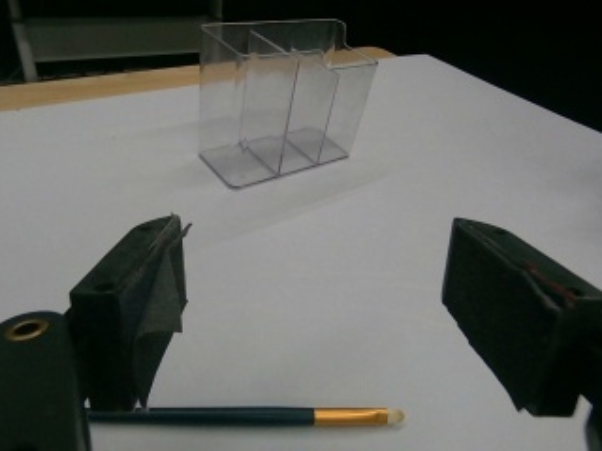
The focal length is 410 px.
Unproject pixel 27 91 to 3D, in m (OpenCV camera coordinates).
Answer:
(-0.288, -0.142, 0.406)

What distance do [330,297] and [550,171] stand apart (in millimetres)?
313

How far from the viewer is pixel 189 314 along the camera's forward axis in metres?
0.21

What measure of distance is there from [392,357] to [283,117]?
0.573 feet

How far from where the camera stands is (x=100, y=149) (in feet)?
1.03

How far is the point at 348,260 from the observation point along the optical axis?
0.894 feet

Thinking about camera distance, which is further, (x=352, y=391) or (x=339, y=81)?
(x=339, y=81)

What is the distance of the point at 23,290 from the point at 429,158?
0.35m

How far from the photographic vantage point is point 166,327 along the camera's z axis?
83 millimetres

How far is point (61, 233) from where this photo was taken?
0.24 meters

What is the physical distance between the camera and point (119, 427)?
16.4cm

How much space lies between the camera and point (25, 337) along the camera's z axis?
0.06 m

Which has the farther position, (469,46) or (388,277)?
(469,46)

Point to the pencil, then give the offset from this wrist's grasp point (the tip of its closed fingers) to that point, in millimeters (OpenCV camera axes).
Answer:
(253, 416), offset (-24, 78, 66)

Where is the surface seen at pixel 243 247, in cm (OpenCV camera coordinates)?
(-3.7, 1.4, 26.2)

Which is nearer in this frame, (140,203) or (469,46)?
(140,203)

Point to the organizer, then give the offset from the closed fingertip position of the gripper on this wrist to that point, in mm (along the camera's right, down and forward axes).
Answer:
(281,100), offset (-17, -92, 165)

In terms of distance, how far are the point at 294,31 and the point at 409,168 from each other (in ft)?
0.52

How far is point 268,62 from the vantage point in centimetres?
25.2
